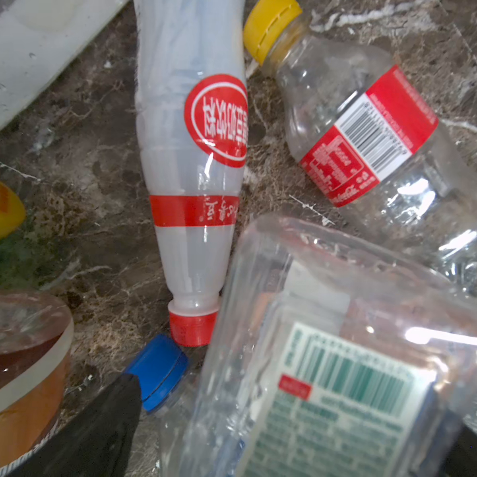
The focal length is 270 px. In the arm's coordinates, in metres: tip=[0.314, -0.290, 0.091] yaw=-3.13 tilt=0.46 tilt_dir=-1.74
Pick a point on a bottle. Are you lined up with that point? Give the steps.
Bottle: at (192, 106)
Where the gripper would land: (253, 318)
Gap right in the image ≈ -0.028 m
Gap up in the image ≈ 0.103 m
Image right, in the arm's axes = (cos(yaw), sin(yaw)) = (cos(-3.13), sin(-3.13)) = (-1.000, -0.012)
Image up, in the arm's axes = (-sin(yaw), cos(yaw)) = (0.012, -1.000)
Move = gap right · image right + gap up · image up = -0.028 · (-1.000, -0.012) + 0.103 · (0.012, -1.000) = (0.029, -0.103) m
New position = tip + move = (0.314, -0.290) + (0.029, -0.103) = (0.343, -0.393) m
Length of the move = √(0.029² + (-0.103)²) = 0.107 m
Lined up (within 0.02 m)? 0.107 ≥ 0.02, so no
